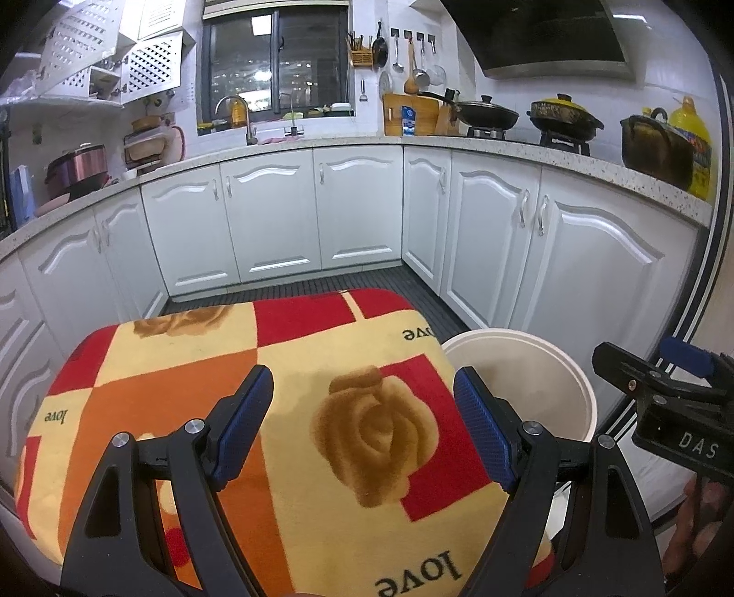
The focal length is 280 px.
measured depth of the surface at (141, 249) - 1034 millimetres.
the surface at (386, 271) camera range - 1595 millimetres.
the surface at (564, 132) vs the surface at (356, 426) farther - The surface at (564, 132).
